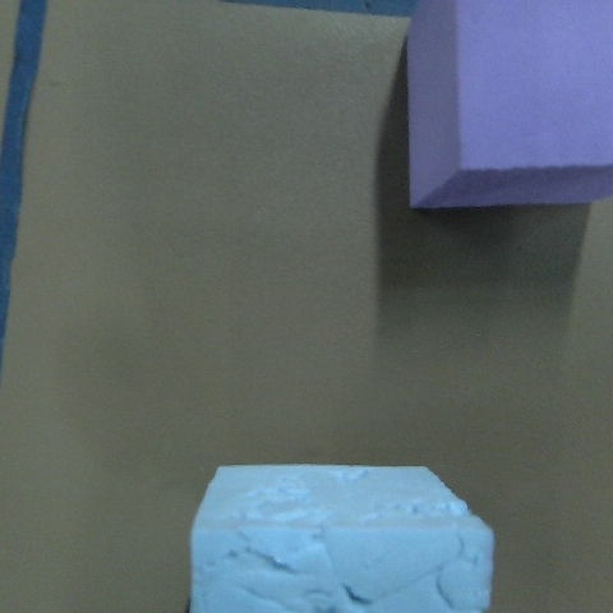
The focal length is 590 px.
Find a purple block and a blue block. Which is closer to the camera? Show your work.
Purple block: at (547, 96), depth ≈ 13.9 cm
Blue block: at (342, 542), depth ≈ 11.1 cm
Compare the depths: 11.1 < 13.9
Closer to the camera: blue block
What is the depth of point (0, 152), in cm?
20.5
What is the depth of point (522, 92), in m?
0.139
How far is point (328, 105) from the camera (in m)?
0.200
